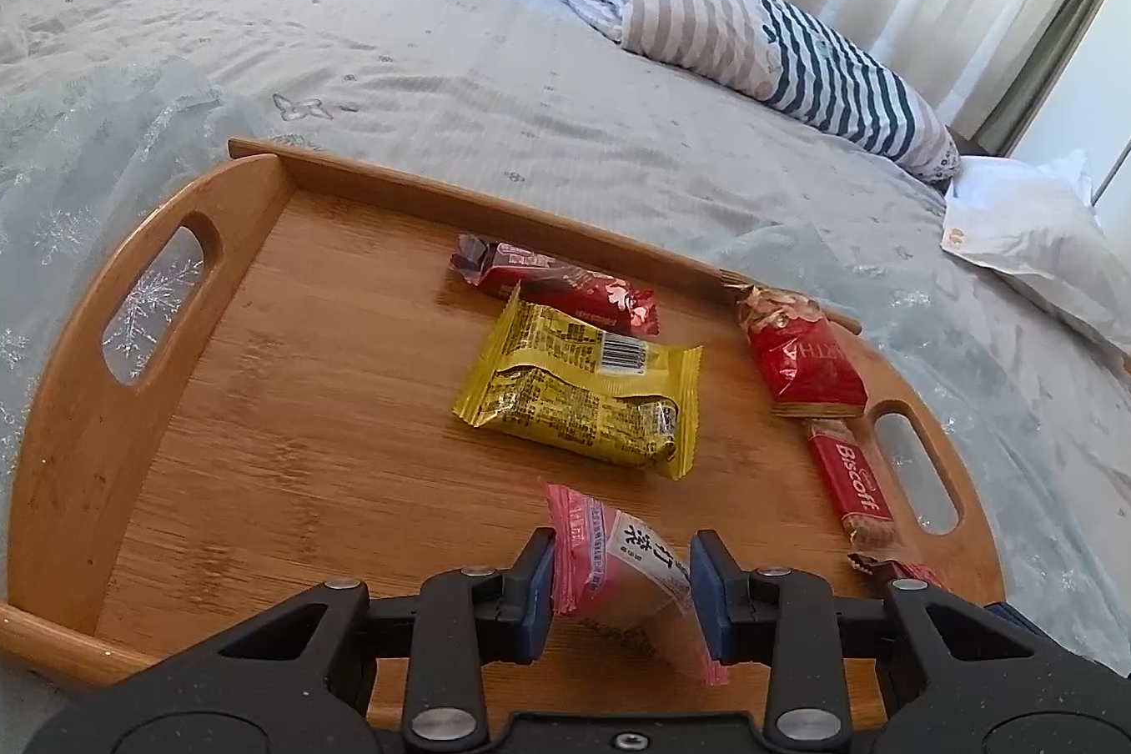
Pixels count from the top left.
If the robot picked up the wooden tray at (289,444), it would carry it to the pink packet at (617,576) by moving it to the right in the frame.
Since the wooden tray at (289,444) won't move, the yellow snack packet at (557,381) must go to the left in the image to meet it.
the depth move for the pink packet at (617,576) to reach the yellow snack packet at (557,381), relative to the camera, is farther
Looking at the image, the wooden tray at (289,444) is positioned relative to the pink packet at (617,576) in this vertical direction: up.
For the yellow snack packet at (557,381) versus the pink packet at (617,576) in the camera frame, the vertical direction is up.
